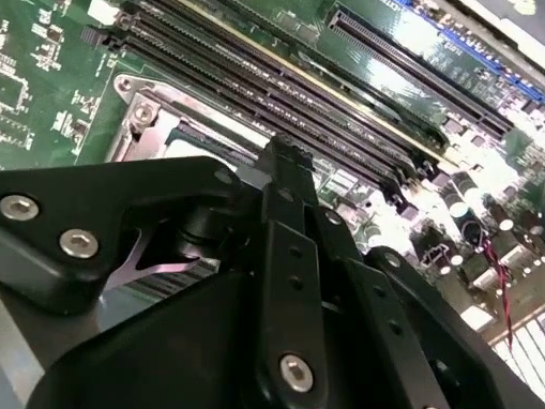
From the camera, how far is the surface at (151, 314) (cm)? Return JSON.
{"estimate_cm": 7.0}
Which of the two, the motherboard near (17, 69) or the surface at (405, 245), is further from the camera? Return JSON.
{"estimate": "surface at (405, 245)"}
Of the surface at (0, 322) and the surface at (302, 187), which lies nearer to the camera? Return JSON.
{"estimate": "surface at (0, 322)"}
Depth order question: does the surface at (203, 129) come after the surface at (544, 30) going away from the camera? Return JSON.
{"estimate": true}
